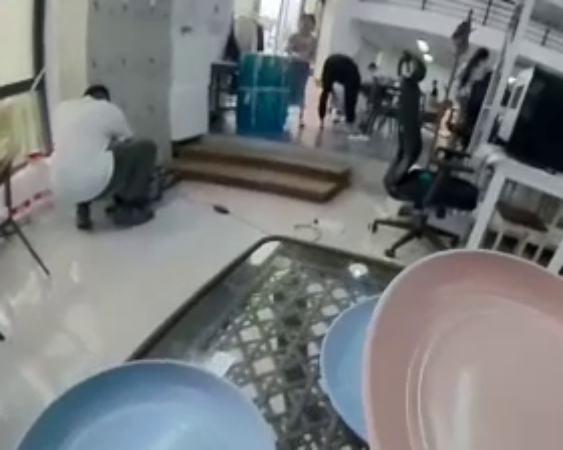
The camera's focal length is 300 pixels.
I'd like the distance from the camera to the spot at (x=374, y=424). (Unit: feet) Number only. 0.3
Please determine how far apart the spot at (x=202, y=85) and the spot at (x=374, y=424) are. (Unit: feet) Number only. 12.4
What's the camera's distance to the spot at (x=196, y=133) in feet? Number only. 11.6
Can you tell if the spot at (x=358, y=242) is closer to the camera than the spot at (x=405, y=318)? no
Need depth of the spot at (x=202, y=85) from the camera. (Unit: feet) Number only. 11.3
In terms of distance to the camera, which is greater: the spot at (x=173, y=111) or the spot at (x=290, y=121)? spot at (x=290, y=121)
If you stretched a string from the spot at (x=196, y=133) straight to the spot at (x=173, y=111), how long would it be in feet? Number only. 1.2
